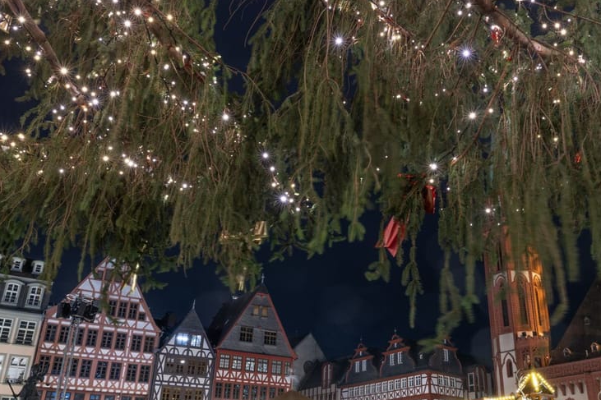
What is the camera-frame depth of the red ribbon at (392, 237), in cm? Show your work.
Edges: (400, 220), (387, 253)
Actual span parallel to the image plane ≈ 26.4 cm
Span in pixels = √((400 - 387)² + (253 - 220)²) = 35 px
Focal length ≈ 550 px
Distance from the camera = focal length × actual span / span in pixels = 550 × 26.4 / 35 = 414.9 cm
